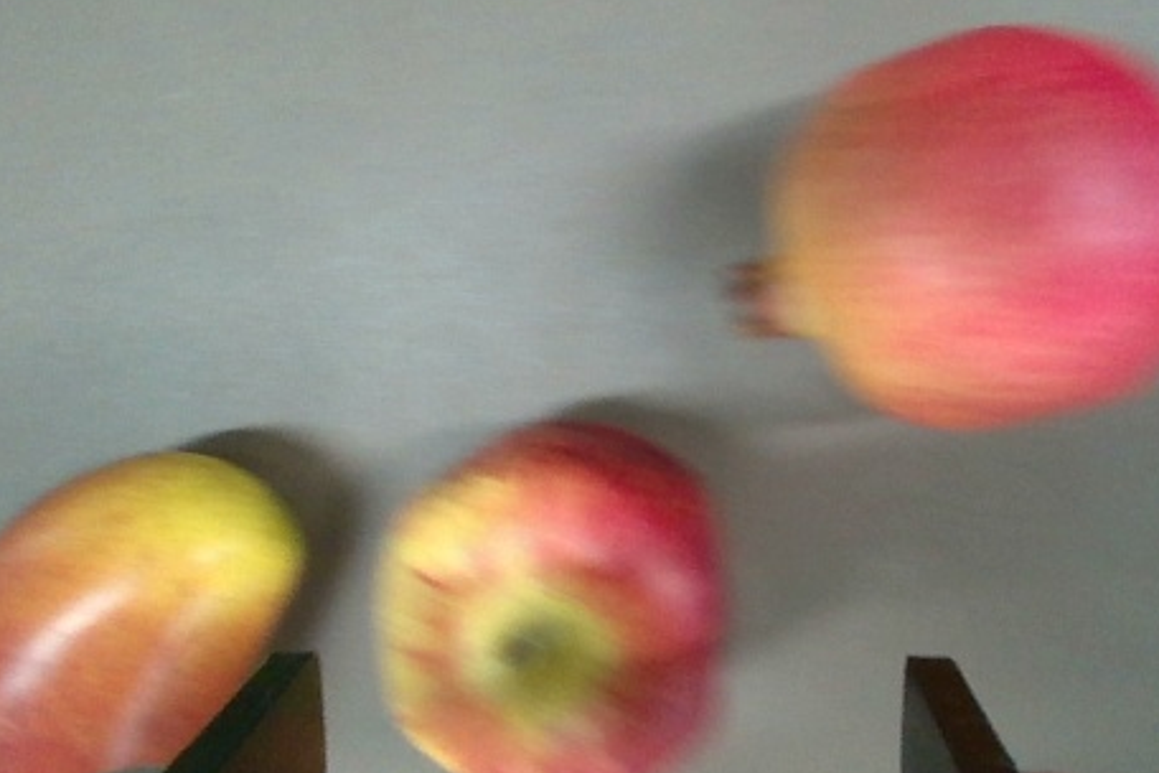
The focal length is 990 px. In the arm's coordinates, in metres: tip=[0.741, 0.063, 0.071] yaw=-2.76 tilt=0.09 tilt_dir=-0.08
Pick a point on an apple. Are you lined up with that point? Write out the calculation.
Apple: pixel (550, 647)
Where the gripper would land: (618, 689)
Error right in the image ≈ -0.011 m
Error up in the image ≈ 0.008 m
Image right, in the arm's axes = (cos(yaw), sin(yaw)) = (cos(-2.76), sin(-2.76)) = (-0.928, -0.372)
Image up, in the arm's axes = (-sin(yaw), cos(yaw)) = (0.372, -0.928)
Move = error right · image right + error up · image up = -0.011 · (-0.928, -0.372) + 0.008 · (0.372, -0.928) = (0.013, -0.003) m
Goal = tip + move = (0.741, 0.063) + (0.013, -0.003) = (0.754, 0.060) m
Length of the move = √(0.013² + (-0.003)²) = 0.013 m
Lined up (within 0.02 m)? 0.013 < 0.02, so yes
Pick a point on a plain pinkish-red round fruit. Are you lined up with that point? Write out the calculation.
Plain pinkish-red round fruit: pixel (1000, 227)
Where the gripper would land: (618, 689)
Error right in the image ≈ 0.064 m
Error up in the image ≈ 0.078 m
Image right, in the arm's axes = (cos(yaw), sin(yaw)) = (cos(-2.76), sin(-2.76)) = (-0.928, -0.372)
Image up, in the arm's axes = (-sin(yaw), cos(yaw)) = (0.372, -0.928)
Move = error right · image right + error up · image up = 0.064 · (-0.928, -0.372) + 0.078 · (0.372, -0.928) = (-0.030, -0.096) m
Goal = tip + move = (0.741, 0.063) + (-0.030, -0.096) = (0.711, -0.033) m
Length of the move = √((-0.030)² + (-0.096)²) = 0.101 m
Lined up (within 0.02 m)? 0.101 ≥ 0.02, so no
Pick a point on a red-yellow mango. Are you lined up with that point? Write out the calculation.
Red-yellow mango: pixel (82, 647)
Where the gripper would land: (618, 689)
Error right in the image ≈ -0.109 m
Error up in the image ≈ 0.002 m
Image right, in the arm's axes = (cos(yaw), sin(yaw)) = (cos(-2.76), sin(-2.76)) = (-0.928, -0.372)
Image up, in the arm's axes = (-sin(yaw), cos(yaw)) = (0.372, -0.928)
Move = error right · image right + error up · image up = -0.109 · (-0.928, -0.372) + 0.002 · (0.372, -0.928) = (0.102, 0.039) m
Goal = tip + move = (0.741, 0.063) + (0.102, 0.039) = (0.843, 0.102) m
Length of the move = √(0.102² + 0.039²) = 0.109 m
Lined up (within 0.02 m)? 0.109 ≥ 0.02, so no
